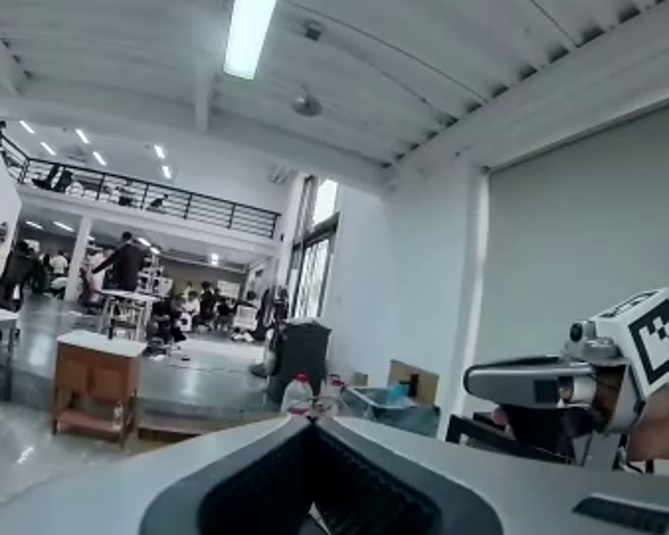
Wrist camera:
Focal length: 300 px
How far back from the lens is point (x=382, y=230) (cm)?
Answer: 318.5 centimetres
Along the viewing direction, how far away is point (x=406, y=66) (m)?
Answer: 1.743 metres
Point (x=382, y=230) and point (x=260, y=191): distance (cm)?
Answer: 302.1 centimetres
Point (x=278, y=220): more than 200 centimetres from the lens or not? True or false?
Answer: true
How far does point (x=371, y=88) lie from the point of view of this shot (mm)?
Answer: 2003 millimetres
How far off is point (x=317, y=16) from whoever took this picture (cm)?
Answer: 142.8 centimetres
